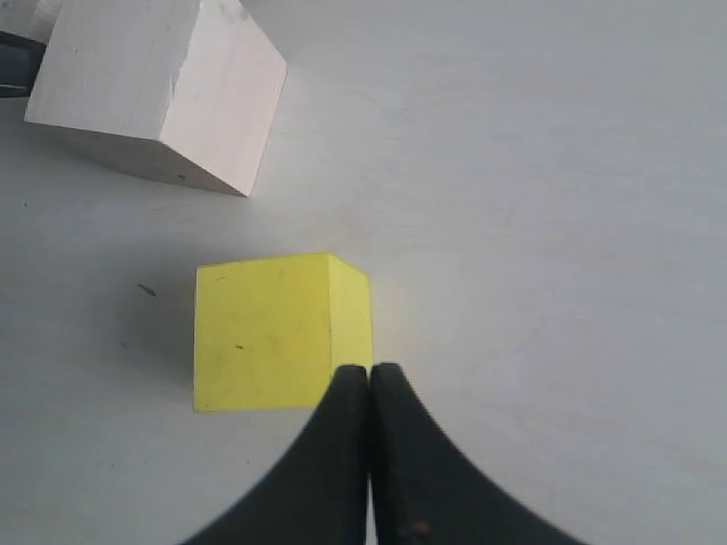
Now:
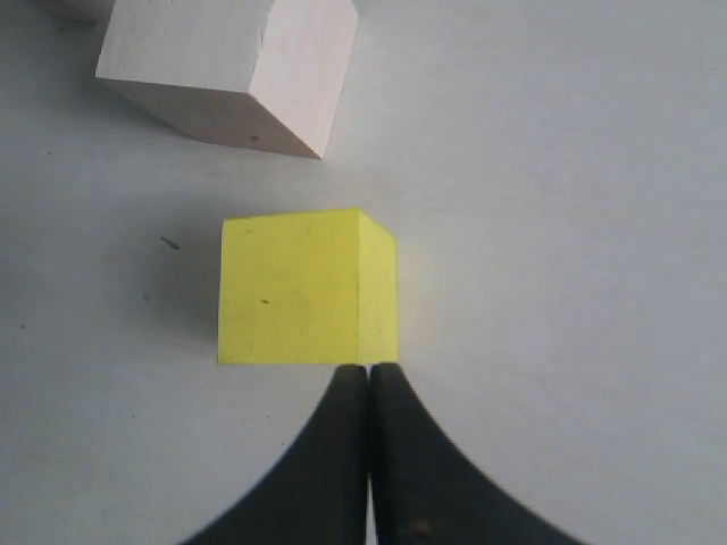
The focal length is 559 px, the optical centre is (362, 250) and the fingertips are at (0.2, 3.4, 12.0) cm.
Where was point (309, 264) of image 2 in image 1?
[281, 308]
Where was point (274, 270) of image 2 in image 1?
[247, 316]
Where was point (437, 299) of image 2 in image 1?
[411, 336]
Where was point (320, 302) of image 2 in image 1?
[294, 346]
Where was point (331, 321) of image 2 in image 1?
[304, 364]
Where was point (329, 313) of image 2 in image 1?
[303, 356]
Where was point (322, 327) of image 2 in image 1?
[295, 370]
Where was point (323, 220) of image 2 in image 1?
[294, 265]
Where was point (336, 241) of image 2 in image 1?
[307, 285]
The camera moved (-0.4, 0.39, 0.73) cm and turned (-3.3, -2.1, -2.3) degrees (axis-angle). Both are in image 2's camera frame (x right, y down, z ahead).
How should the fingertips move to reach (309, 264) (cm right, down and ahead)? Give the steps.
In image 1: (281, 308)
Lens distortion: small
Corrected for the turn = (281, 308) rotated by (3.3, 2.1, 2.3) degrees = (301, 273)
Parallax in y = 273 - 264 = 9 px, too small to triangulate
Depth by eye ≈ 21.9 cm
Right of the camera = (x - centre x) × depth / focal length = (309 - 362) × 21.9 / 559 = -2.1 cm
Down from the camera = (y - centre y) × depth / focal length = (264 - 250) × 21.9 / 559 = 0.5 cm
Offset = (right, down, depth) - fingertips = (-2.1, 0.5, 21.9) - (0.2, 3.4, 12.0) = (-2.3, -2.9, 9.9) cm
Between the fingers? no
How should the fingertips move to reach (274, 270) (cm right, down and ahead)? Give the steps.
In image 1: (247, 316)
Lens distortion: small
Corrected for the turn = (247, 316) rotated by (3.3, 2.1, 2.3) degrees = (267, 279)
Parallax in y = 279 - 270 = 9 px, too small to triangulate
Depth by eye ≈ 22.4 cm
Right of the camera = (x - centre x) × depth / focal length = (274 - 362) × 22.4 / 559 = -3.5 cm
Down from the camera = (y - centre y) × depth / focal length = (270 - 250) × 22.4 / 559 = 0.8 cm
Offset = (right, down, depth) - fingertips = (-3.5, 0.8, 22.4) - (0.2, 3.4, 12.0) = (-3.7, -2.6, 10.4) cm
Between the fingers? no
